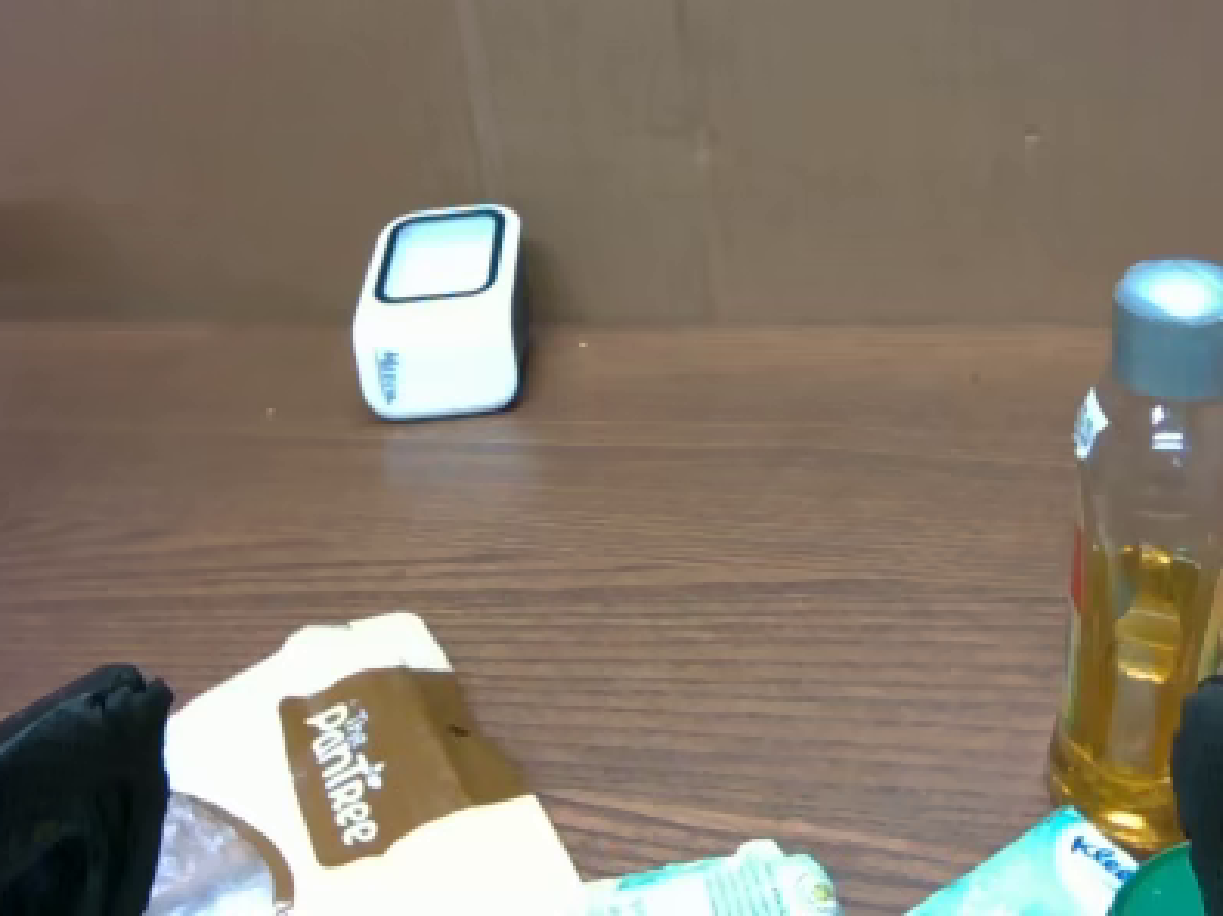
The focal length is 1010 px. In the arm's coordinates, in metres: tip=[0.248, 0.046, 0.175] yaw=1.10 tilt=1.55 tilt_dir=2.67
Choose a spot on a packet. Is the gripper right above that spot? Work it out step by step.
Packet: at (354, 809)
Going straight down, the gripper lands: below the image
Gap right in the image ≈ -0.120 m
Gap up in the image ≈ 0.142 m
Image right, in the arm's axes = (cos(yaw), sin(yaw)) = (cos(1.10), sin(1.10)) = (0.454, 0.891)
Image up, in the arm's axes = (-sin(yaw), cos(yaw)) = (-0.891, 0.454)
Move = gap right · image right + gap up · image up = -0.120 · (0.454, 0.891) + 0.142 · (-0.891, 0.454) = (-0.181, -0.042) m
Goal = tip + move = (0.248, 0.046) + (-0.181, -0.042) = (0.067, 0.004) m
Distance to move = √((-0.181)² + (-0.042)²) = 0.186 m
Lined up (within 0.02 m)? 0.186 ≥ 0.02, so no
